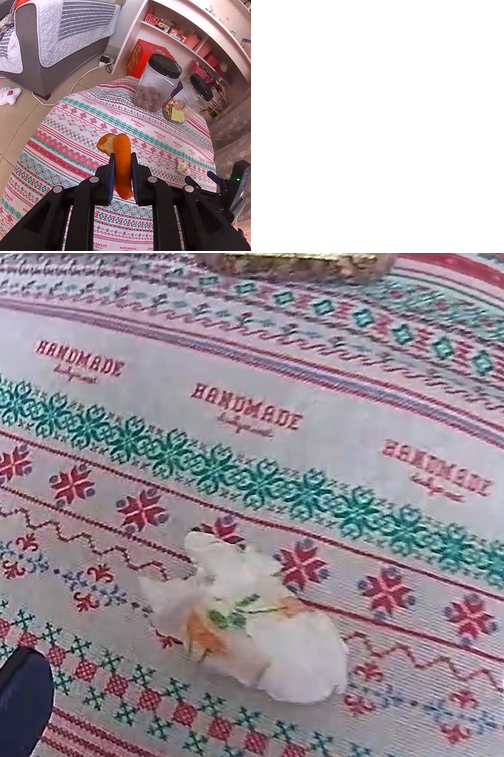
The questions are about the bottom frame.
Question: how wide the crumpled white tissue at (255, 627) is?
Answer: 3.0 cm

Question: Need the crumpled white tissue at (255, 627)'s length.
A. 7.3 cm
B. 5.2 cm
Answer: B

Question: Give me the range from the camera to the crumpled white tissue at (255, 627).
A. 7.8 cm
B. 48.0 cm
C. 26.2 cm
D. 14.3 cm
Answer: D

